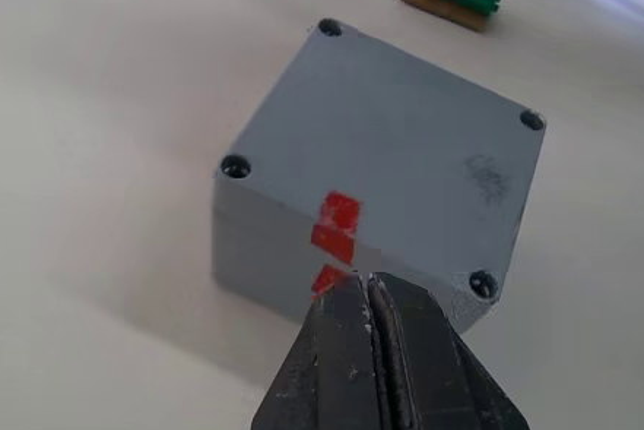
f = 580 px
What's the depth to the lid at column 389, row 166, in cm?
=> 15.2 centimeters.
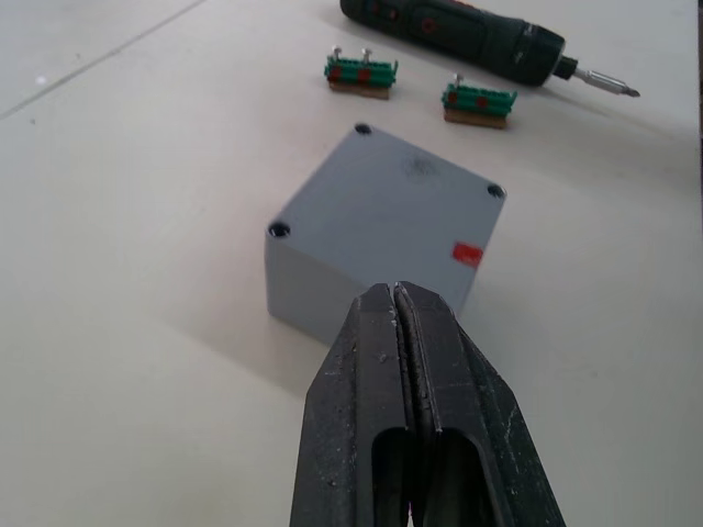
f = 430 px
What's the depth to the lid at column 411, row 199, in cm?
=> 16.9 centimeters.
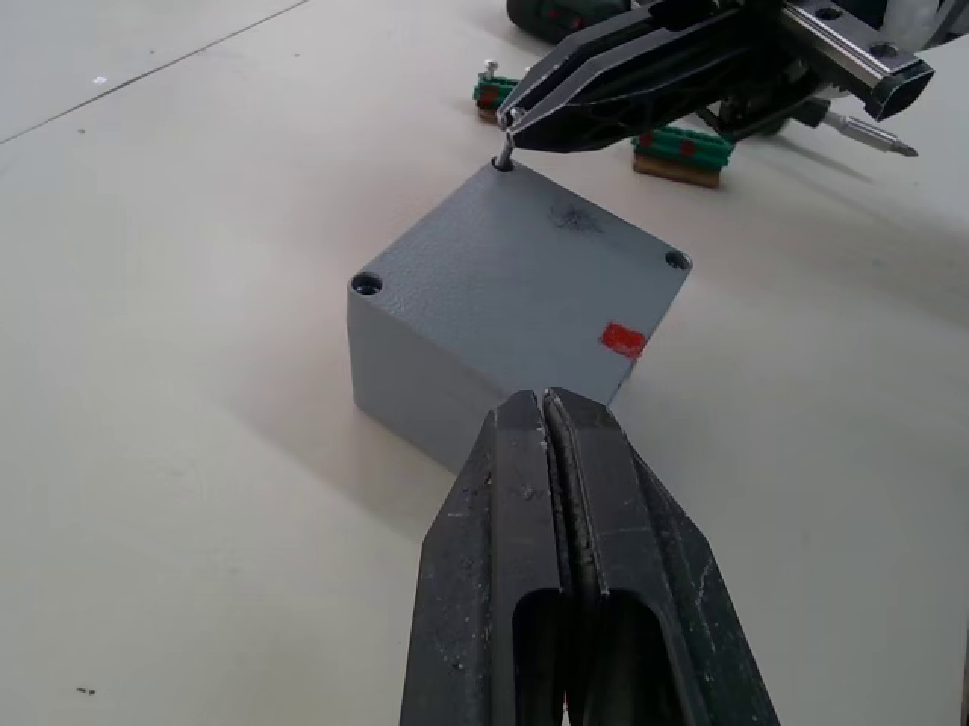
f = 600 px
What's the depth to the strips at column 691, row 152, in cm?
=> 28.5 centimeters.
